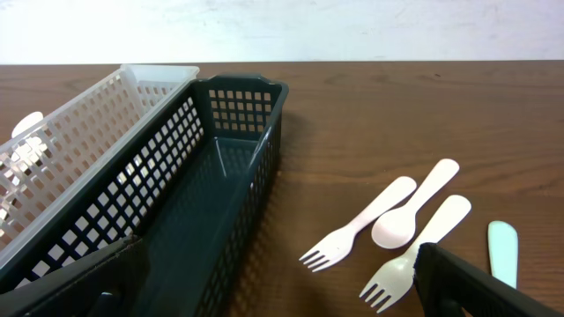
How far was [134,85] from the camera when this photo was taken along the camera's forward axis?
0.40m

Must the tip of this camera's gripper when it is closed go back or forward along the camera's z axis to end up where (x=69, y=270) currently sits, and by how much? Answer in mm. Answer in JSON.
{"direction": "back", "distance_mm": 24}

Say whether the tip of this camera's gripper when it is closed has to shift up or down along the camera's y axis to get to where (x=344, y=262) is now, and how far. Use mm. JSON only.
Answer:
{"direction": "down", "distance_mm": 58}

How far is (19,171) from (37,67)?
53.4cm

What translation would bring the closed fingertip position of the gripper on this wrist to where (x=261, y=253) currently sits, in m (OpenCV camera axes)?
(-0.016, 0.053, 0.167)

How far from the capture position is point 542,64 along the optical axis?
508mm

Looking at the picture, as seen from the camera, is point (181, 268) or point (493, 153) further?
point (493, 153)

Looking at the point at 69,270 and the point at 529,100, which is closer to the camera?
the point at 69,270

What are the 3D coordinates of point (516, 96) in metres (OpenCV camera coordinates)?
(0.365, -0.094, 0.436)

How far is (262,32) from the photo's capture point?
0.56 metres

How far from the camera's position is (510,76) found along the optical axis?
0.48 meters

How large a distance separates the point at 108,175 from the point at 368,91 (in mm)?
395

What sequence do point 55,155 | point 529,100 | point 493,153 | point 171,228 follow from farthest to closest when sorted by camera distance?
point 529,100, point 493,153, point 55,155, point 171,228

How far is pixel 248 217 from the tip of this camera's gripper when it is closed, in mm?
160

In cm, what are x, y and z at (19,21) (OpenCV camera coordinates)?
(-56.3, -29.5, 61.7)

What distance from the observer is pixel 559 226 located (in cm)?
26.2

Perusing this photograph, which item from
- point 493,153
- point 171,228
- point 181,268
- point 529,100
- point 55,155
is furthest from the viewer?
point 529,100

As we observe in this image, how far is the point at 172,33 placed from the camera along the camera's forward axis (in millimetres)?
583

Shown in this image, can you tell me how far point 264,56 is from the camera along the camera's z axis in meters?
0.59

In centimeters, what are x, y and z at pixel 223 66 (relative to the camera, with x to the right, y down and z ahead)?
(-11.5, -18.7, 58.9)

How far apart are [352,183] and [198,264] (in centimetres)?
18.0

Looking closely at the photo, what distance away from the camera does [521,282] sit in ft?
0.74

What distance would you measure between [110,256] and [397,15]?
0.57 meters

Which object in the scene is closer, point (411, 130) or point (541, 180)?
point (541, 180)

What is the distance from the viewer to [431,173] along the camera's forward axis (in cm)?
32.0

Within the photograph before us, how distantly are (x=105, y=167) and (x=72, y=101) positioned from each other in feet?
0.50

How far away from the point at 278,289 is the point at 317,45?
0.47 meters
